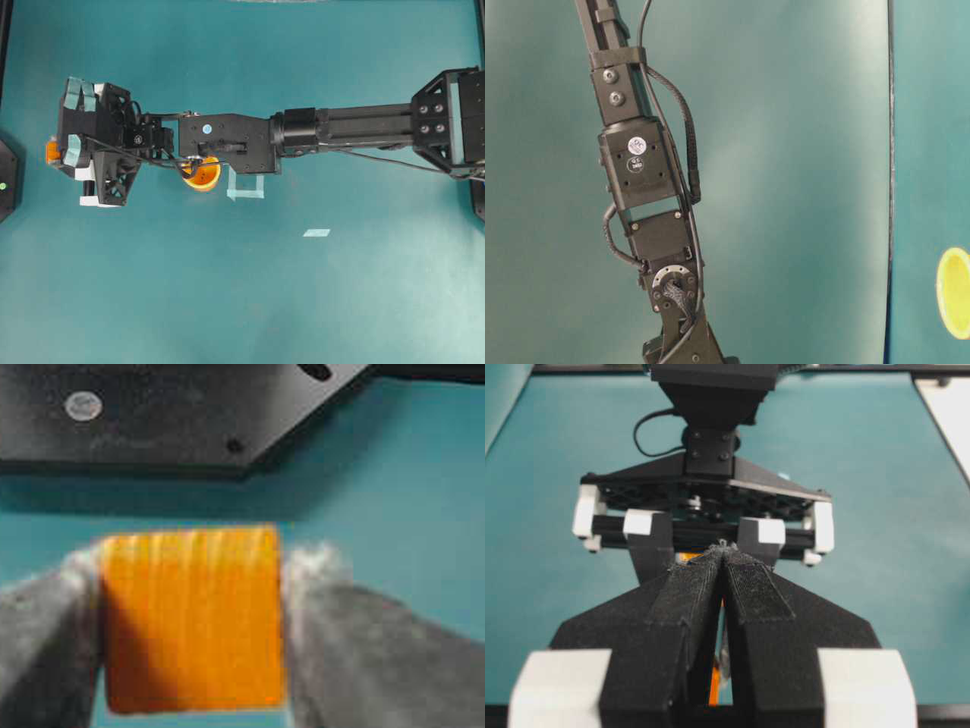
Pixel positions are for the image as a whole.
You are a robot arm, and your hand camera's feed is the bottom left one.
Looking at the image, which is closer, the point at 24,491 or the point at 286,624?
the point at 286,624

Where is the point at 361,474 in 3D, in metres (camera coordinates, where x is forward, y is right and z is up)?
(0.364, 0.036, 0.022)

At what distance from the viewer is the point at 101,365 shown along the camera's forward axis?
0.35 meters

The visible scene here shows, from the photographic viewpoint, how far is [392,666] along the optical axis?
110 mm

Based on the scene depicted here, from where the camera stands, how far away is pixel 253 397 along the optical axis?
0.35 metres

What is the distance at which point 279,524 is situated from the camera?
1.147 feet

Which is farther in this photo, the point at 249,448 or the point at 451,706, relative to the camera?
the point at 249,448

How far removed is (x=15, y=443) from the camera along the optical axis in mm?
331

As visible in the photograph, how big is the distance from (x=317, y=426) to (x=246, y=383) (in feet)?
0.10

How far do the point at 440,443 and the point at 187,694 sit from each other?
247 mm

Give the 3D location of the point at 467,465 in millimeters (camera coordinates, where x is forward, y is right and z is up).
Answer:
(371, 70, 25)

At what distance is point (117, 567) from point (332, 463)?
228 millimetres

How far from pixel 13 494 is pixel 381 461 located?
0.11 metres

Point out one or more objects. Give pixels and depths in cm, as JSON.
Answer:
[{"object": "small orange cube-shaped block", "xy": [191, 617], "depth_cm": 14.1}]

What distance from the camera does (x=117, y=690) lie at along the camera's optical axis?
0.14 meters

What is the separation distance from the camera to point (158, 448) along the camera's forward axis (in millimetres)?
337

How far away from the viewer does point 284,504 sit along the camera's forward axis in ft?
1.16

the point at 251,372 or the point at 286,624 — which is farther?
the point at 251,372
